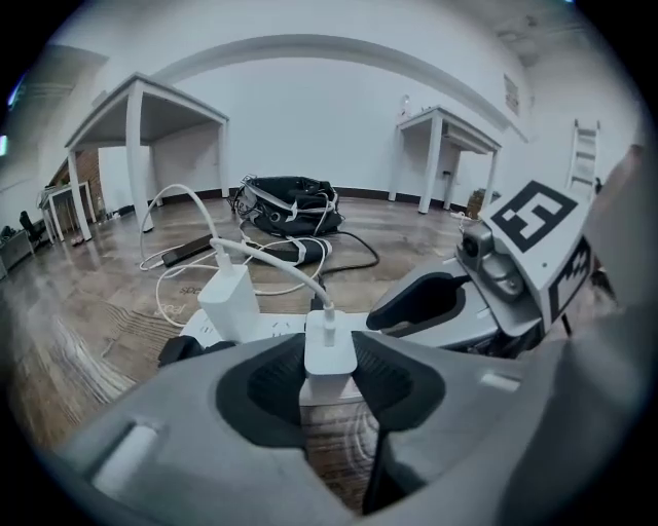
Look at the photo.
| the spot at (377, 325) compared to the spot at (276, 209), nearer | the spot at (377, 325) |
| pixel of the small white charger | (330, 354) |
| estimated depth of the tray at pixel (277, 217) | not in this picture |
